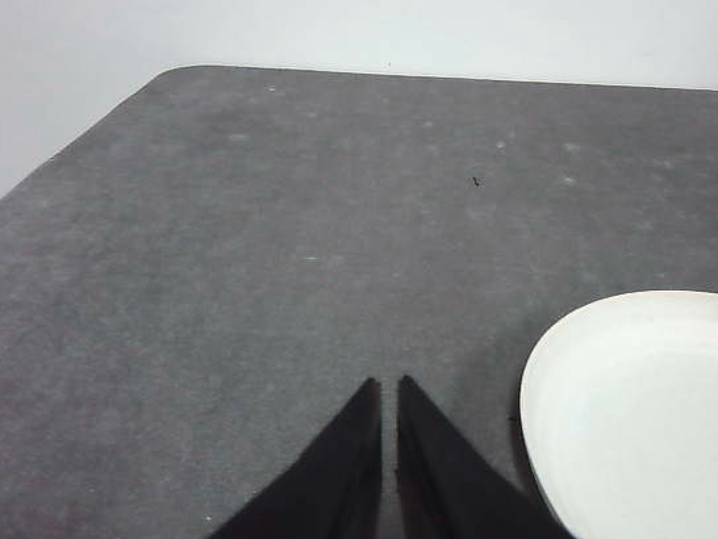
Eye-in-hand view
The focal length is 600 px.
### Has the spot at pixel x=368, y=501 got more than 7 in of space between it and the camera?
No

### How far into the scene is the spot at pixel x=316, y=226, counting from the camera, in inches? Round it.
16 in

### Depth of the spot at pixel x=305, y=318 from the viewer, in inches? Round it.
13 in

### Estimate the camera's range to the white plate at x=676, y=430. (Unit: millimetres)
266 mm

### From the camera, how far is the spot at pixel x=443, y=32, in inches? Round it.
26 in

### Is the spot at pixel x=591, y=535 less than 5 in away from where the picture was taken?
No

